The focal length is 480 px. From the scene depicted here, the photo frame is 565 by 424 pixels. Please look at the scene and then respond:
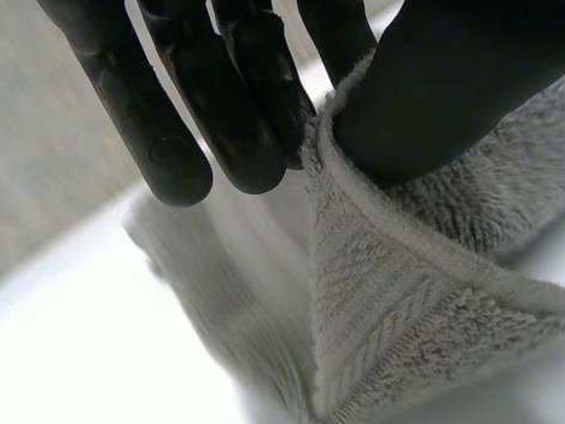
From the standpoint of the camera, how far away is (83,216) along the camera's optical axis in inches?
25.74

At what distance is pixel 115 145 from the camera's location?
0.640m

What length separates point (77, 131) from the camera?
0.621m

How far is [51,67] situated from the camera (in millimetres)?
590

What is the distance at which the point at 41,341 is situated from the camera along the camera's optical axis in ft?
1.299

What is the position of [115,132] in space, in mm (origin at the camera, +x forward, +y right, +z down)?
(636, -221, -106)

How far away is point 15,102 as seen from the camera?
1.937 feet

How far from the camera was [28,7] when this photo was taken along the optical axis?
0.564 metres

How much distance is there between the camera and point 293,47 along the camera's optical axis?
0.674 metres

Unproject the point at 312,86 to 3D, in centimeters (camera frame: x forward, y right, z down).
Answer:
(59.9, 3.8, -16.0)

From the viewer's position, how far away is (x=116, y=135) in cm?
63.7

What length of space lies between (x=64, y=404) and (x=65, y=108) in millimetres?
417

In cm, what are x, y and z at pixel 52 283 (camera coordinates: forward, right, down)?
(50.9, -24.0, 7.4)
